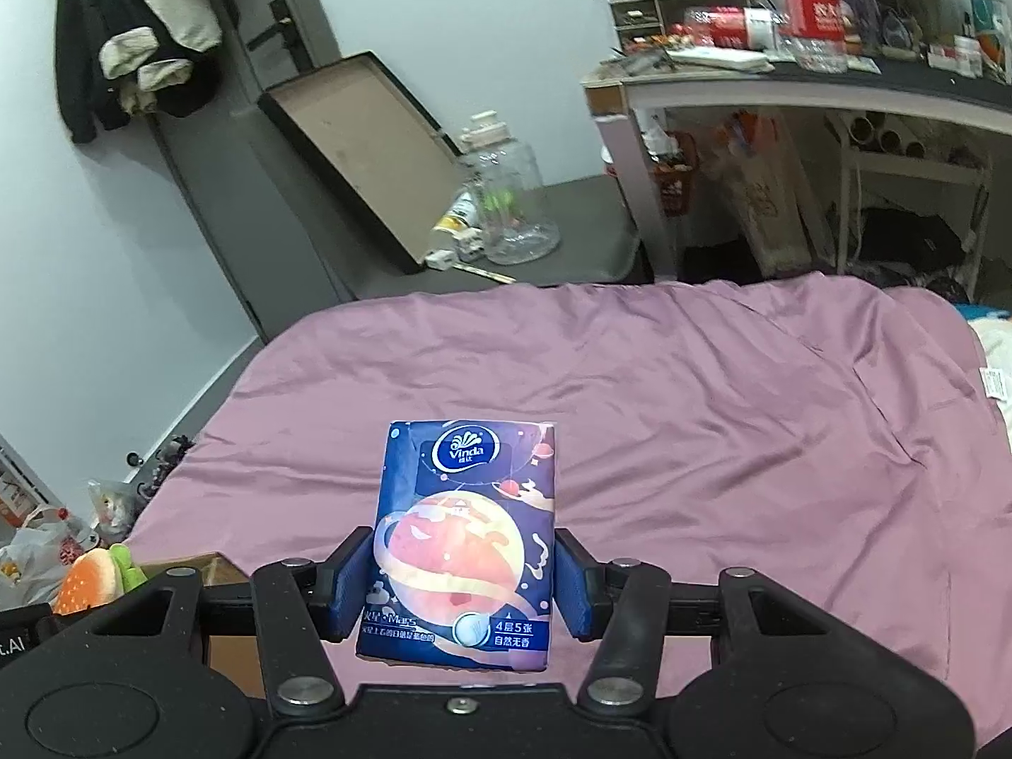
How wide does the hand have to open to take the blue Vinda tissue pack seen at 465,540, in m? That'd be about 0.043 meters.
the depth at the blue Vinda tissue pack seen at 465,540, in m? 0.121 meters.
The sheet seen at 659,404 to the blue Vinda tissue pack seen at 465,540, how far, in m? roughly 0.333 meters
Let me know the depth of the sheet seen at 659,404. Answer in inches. About 16.2 inches.
